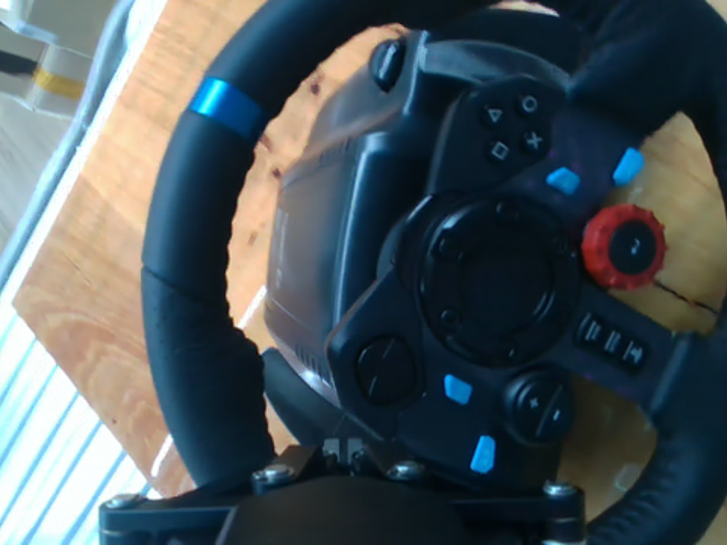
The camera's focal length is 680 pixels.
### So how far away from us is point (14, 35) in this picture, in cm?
158.6

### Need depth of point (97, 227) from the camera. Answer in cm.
63.7

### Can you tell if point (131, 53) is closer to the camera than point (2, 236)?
yes

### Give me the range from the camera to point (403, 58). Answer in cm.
33.8

